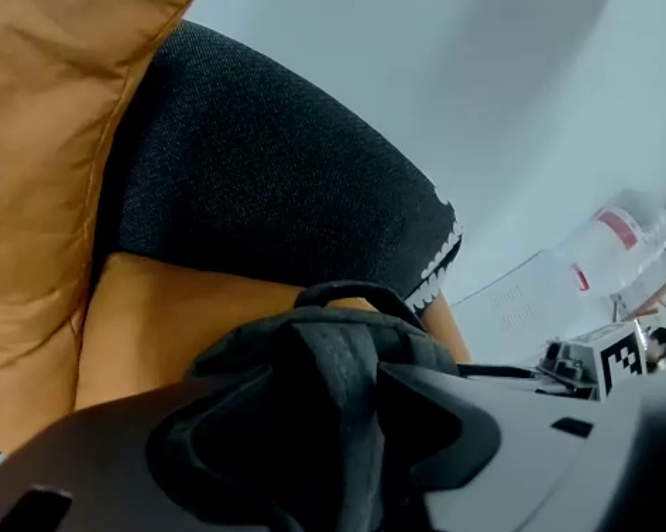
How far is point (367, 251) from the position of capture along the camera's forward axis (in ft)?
0.837

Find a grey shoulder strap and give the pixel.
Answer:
[347,462]

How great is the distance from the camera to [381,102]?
0.195 m

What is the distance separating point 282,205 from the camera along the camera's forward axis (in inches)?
7.23

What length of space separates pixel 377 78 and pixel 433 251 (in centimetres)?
24.9

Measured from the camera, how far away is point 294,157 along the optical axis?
0.548 ft

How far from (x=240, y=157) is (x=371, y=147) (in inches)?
5.07

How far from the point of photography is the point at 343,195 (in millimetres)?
205

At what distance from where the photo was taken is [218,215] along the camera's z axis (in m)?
0.163

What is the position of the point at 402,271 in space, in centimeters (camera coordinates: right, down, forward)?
(10.3, 0.9, 30.9)

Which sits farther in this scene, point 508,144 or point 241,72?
point 508,144

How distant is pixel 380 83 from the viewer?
0.178 meters

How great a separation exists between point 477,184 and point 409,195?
0.587 ft

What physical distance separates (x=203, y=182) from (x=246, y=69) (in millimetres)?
96

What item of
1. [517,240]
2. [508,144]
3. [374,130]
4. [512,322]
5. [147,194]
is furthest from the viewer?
[512,322]

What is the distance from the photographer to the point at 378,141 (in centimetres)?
20.4

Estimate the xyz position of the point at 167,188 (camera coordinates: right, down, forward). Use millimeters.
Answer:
(-129, -60, 134)

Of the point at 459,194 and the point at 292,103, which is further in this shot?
the point at 459,194
